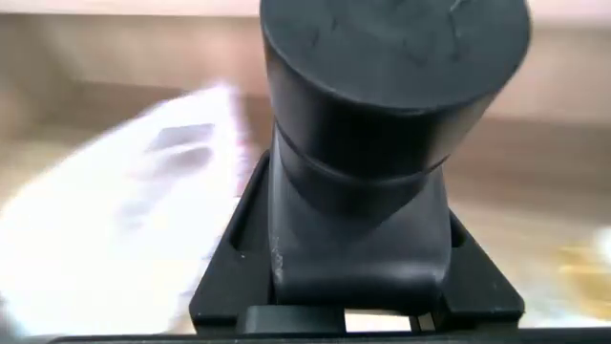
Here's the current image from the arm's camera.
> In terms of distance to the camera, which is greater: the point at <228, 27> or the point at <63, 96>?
the point at <63, 96>
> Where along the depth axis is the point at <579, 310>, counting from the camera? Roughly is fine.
36 cm
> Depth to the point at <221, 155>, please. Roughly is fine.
43 cm
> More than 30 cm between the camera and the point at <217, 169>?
yes
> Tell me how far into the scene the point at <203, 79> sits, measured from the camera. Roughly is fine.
65 cm
